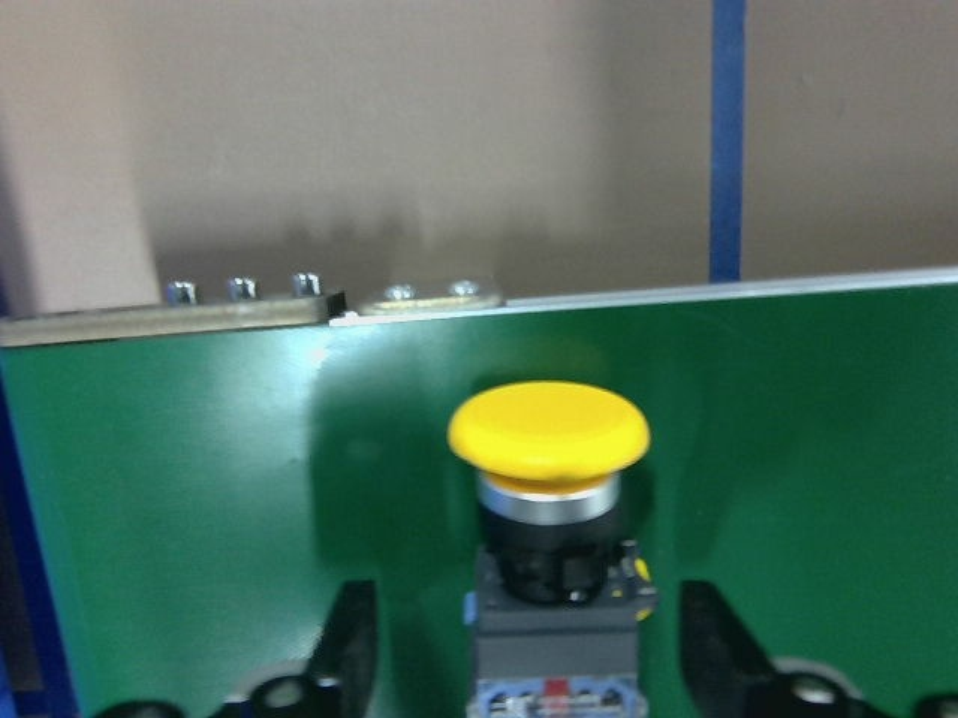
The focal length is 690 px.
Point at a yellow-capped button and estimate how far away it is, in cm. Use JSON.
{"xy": [554, 434], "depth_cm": 13.9}
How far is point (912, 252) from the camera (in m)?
0.222
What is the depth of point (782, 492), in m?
0.165
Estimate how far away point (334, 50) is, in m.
0.208
